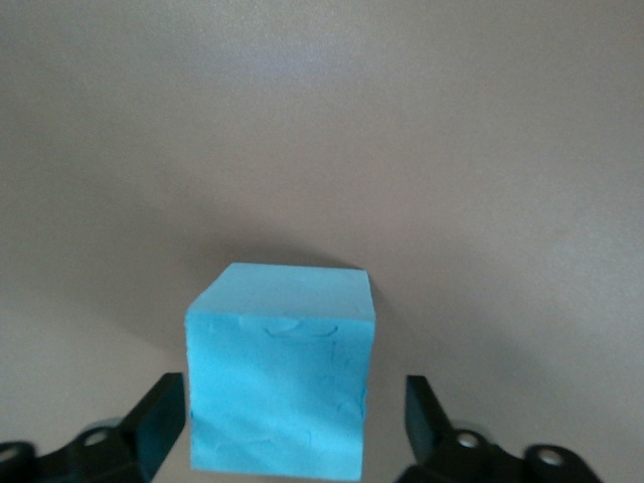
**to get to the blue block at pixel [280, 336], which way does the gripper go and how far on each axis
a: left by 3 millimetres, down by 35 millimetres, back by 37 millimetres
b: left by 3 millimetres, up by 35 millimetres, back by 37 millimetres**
b

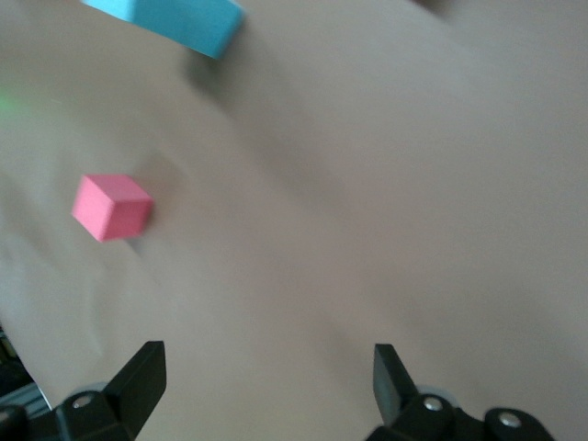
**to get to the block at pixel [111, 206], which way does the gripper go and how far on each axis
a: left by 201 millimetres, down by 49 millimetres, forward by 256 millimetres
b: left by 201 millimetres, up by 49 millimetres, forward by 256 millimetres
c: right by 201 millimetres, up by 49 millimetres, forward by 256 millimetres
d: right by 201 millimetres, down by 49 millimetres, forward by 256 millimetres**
b

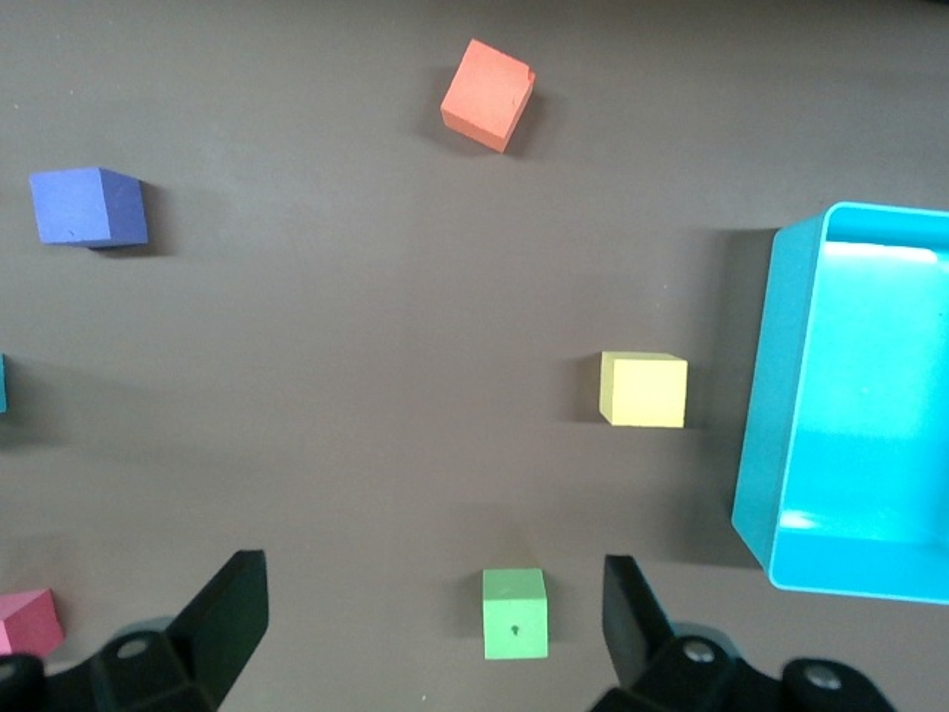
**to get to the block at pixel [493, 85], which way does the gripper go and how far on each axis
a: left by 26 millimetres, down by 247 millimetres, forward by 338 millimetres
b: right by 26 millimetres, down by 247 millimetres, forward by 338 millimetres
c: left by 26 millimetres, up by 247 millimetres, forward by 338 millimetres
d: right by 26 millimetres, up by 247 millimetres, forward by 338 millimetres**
d

